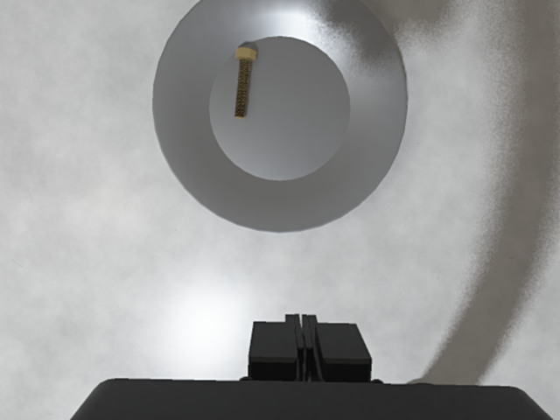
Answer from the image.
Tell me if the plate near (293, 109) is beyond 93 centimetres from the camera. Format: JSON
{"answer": false}
